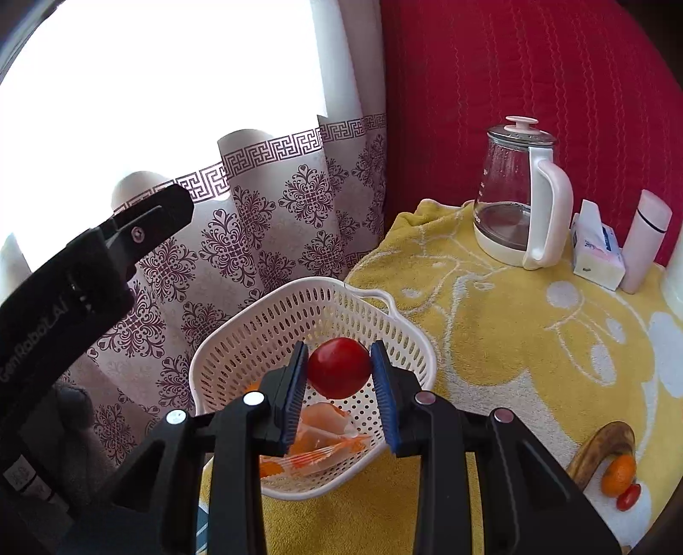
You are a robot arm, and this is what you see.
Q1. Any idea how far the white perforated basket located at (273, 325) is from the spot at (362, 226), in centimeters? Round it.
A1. Close to 58 centimeters.

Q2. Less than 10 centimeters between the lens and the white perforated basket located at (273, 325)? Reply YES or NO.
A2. NO

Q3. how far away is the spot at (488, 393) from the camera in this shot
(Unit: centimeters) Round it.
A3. It's roughly 20 centimeters from the lens.

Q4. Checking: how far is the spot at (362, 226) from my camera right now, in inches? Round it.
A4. Around 31 inches.

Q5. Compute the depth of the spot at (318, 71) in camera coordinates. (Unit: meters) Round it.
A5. About 0.49 meters.

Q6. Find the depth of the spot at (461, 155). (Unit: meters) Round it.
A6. It's 0.67 meters away.

